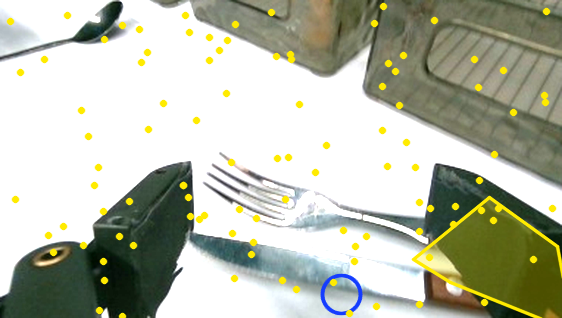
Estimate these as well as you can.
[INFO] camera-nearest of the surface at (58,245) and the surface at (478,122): the surface at (58,245)
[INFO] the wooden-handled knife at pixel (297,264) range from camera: 140mm
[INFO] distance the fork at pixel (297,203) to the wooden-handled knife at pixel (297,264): 31mm
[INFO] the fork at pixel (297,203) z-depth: 159mm
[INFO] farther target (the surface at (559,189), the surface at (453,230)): the surface at (559,189)
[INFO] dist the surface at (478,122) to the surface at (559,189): 50mm
